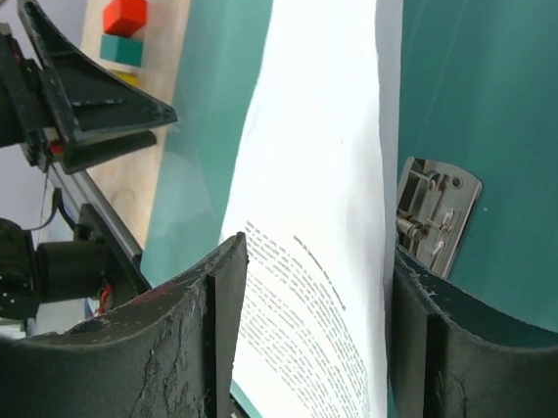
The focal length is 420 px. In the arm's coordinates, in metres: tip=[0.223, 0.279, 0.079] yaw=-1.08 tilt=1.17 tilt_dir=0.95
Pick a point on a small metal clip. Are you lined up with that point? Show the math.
Small metal clip: at (441, 190)
Where the gripper would land if lowered vertically: (414, 241)
Gap right in the image ≈ 0.016 m
Gap up in the image ≈ 0.022 m
Image right, in the arm's axes = (cos(yaw), sin(yaw)) = (cos(-1.08), sin(-1.08)) = (0.471, -0.882)
Image up, in the arm's axes = (-sin(yaw), cos(yaw)) = (0.882, 0.471)
Move = gap right * image right + gap up * image up = 0.016 * (0.471, -0.882) + 0.022 * (0.882, 0.471) = (0.027, -0.004) m
Target = tip + move = (0.223, 0.279) + (0.027, -0.004) = (0.250, 0.275) m
Length of the move = sqrt(0.027^2 + (-0.004)^2) = 0.027 m
Lined up (within 0.02 m)? 0.027 >= 0.02, so no
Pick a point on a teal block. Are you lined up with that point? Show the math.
Teal block: at (120, 50)
Where the gripper would land if lowered vertically: (414, 241)
Gap right in the image ≈ -0.312 m
Gap up in the image ≈ 0.178 m
Image right, in the arm's axes = (cos(yaw), sin(yaw)) = (cos(-1.08), sin(-1.08)) = (0.471, -0.882)
Image up, in the arm's axes = (-sin(yaw), cos(yaw)) = (0.882, 0.471)
Move = gap right * image right + gap up * image up = -0.312 * (0.471, -0.882) + 0.178 * (0.882, 0.471) = (0.010, 0.359) m
Target = tip + move = (0.223, 0.279) + (0.010, 0.359) = (0.233, 0.638) m
Length of the move = sqrt(0.010^2 + 0.359^2) = 0.359 m
Lined up (within 0.02 m)? 0.359 >= 0.02, so no
